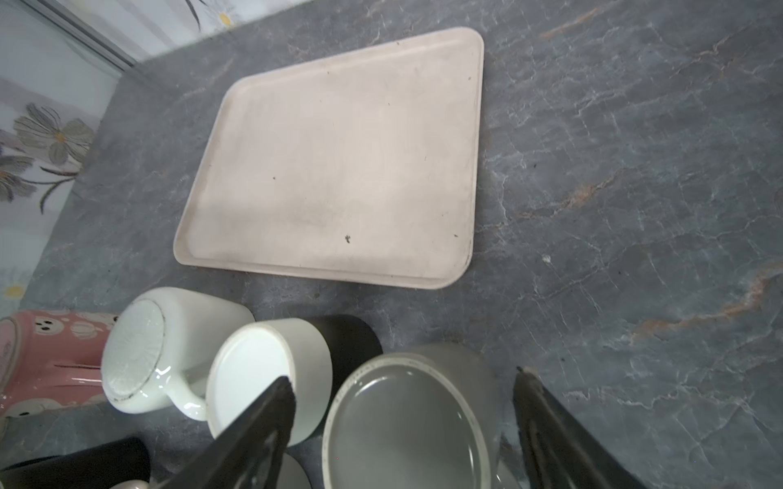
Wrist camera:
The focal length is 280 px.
To place a caption next to the mug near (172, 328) inside the gap between the mug and the gripper, should it sit to the left or right of the mug? right
Which answer, left or right, is the true side of the gripper where the mug sits in the camera view? left
